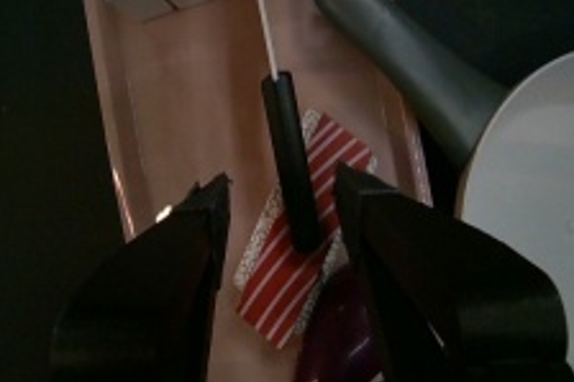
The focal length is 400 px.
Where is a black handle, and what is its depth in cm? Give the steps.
Position in the image: (290, 134)
Edge pixels: (278, 165), (306, 160)
Apparent size = √((306 − 278)² + (165 − 160)²) = 28 px
Actual size ≈ 1.1 cm
Depth = focal length × actual size / apparent size = 400 × 1.1 / 28 = 15.7 cm
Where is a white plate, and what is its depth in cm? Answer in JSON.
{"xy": [536, 134], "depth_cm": 17.5}
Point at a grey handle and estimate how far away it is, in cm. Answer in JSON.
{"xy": [408, 57], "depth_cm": 16.8}
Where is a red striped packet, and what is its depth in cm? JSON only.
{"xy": [262, 296], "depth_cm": 17.1}
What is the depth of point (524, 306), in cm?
7.1
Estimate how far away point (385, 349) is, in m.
0.107
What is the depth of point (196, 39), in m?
0.210
